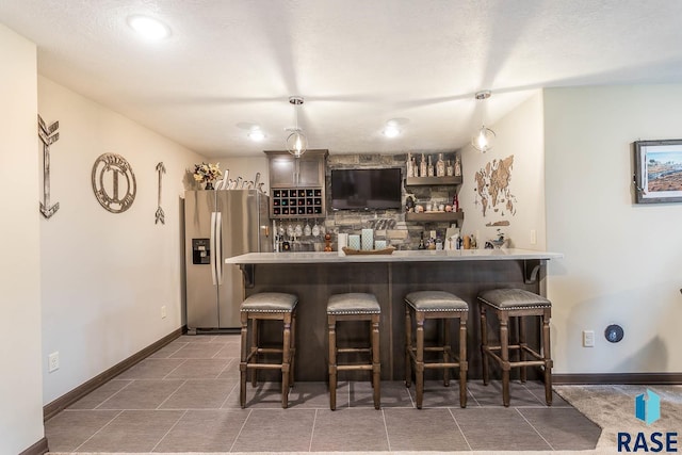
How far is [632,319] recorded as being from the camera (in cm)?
262

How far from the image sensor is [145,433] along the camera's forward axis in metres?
2.10

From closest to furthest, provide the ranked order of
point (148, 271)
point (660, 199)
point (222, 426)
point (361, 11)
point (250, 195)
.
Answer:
point (361, 11), point (222, 426), point (660, 199), point (148, 271), point (250, 195)

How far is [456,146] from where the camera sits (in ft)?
15.0

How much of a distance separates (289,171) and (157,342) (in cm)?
267

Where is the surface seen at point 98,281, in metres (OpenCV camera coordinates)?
(-2.05, 0.46, 2.80)

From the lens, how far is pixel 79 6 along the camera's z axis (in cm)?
163

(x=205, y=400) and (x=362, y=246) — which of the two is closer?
(x=205, y=400)

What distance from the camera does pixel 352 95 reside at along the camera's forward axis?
273 cm

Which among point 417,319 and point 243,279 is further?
point 243,279

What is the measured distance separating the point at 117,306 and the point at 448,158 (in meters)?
4.47

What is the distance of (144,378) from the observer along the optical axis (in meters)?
2.90

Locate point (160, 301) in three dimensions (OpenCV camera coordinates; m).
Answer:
(-2.03, 0.83, 3.73)

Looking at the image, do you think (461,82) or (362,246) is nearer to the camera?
(461,82)

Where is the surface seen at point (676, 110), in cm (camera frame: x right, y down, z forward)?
(263, -92, 260)

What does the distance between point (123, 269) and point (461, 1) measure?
3373 millimetres

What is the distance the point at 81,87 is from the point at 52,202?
0.91 metres

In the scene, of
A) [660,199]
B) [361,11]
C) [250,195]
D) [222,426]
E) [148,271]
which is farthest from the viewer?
[250,195]

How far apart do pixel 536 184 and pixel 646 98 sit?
103 cm

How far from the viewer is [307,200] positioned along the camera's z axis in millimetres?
4793

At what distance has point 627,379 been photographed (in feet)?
8.59

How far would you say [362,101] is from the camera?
9.42ft

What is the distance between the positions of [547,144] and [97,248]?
3807 millimetres
